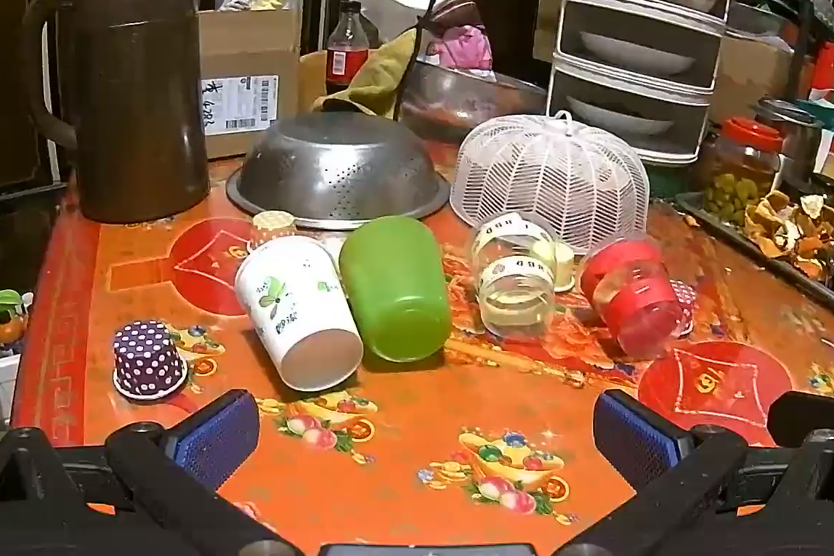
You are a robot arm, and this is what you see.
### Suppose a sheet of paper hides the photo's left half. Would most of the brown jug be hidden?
yes

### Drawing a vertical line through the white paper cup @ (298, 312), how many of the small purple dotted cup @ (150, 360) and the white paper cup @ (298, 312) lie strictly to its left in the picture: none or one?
one

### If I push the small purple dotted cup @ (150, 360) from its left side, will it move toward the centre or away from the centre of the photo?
toward the centre

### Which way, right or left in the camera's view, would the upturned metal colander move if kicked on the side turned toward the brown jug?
right

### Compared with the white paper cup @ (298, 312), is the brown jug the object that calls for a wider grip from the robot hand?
yes

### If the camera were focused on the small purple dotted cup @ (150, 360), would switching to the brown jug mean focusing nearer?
no

